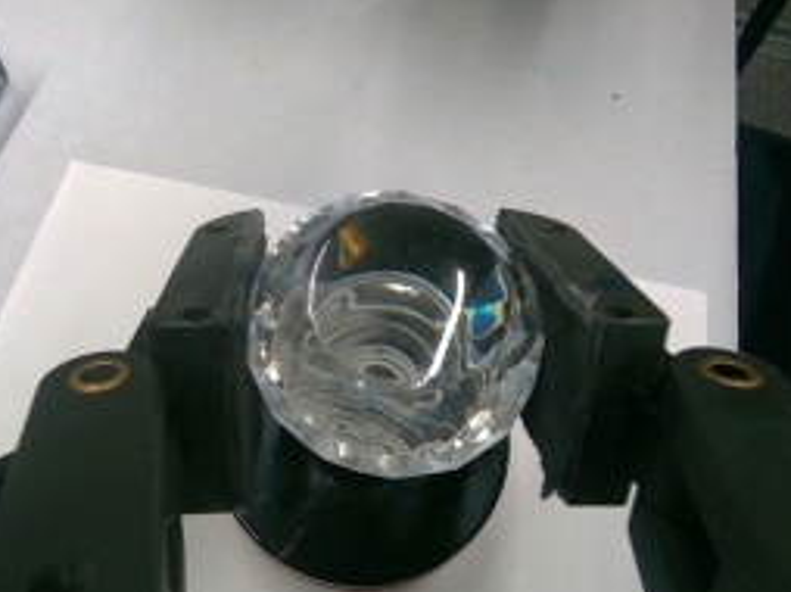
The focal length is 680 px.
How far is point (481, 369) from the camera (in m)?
0.09
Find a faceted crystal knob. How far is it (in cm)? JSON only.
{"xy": [393, 322], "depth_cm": 9.0}
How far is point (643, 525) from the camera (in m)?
0.08
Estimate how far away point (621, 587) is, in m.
0.13
